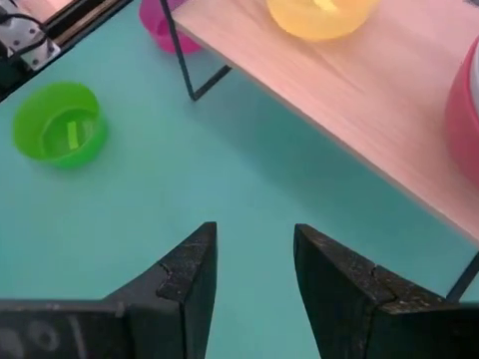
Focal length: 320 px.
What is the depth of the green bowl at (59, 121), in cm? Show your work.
Real span ≈ 13.6 cm
Edge pixels: (13, 124), (106, 124)
Apparent span = 106 - 13 = 93 px
Depth = focal length * real span / apparent span = 320 * 13.6 / 93 = 46.8 cm
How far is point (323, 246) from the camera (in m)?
0.083
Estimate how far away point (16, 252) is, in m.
0.422
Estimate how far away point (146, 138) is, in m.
0.473
